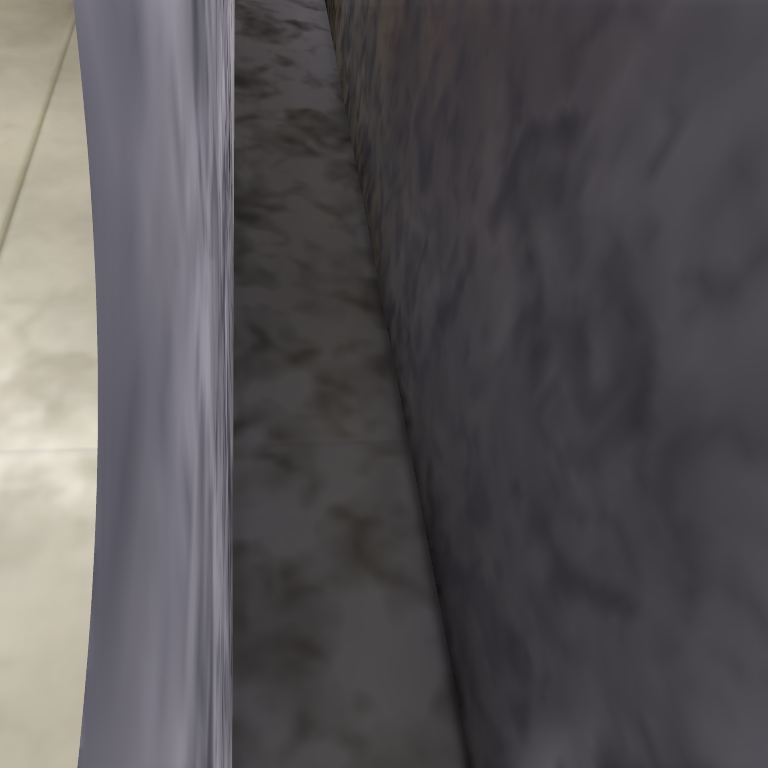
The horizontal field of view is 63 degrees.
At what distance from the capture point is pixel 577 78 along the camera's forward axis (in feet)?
0.593

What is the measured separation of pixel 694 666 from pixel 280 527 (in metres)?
0.220

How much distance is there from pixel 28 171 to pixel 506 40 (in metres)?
0.372

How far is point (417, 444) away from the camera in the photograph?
346 mm

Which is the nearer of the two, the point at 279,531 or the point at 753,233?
the point at 753,233

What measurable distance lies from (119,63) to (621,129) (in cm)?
16.4

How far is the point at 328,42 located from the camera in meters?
0.649

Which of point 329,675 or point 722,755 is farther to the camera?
point 329,675

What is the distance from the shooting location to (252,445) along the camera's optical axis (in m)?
0.344

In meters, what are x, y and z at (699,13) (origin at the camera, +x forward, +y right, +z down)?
(0.133, 0.067, -0.079)

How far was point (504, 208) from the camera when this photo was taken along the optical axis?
231mm

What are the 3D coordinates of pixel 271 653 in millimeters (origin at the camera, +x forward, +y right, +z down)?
(282, -51, 122)

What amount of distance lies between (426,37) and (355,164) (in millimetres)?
204

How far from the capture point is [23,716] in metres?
0.251

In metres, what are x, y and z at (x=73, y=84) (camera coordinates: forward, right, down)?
(0.522, -0.261, -0.251)

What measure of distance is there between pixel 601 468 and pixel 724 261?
0.065 m

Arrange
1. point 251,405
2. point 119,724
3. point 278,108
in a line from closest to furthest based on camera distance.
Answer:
point 119,724 → point 251,405 → point 278,108

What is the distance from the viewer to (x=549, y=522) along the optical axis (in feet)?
0.651

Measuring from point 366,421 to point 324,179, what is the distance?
23.5cm

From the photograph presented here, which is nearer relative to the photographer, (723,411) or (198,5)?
(198,5)

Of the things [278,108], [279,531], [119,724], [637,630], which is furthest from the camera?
[278,108]

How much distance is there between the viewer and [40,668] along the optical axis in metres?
0.262

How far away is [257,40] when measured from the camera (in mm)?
624
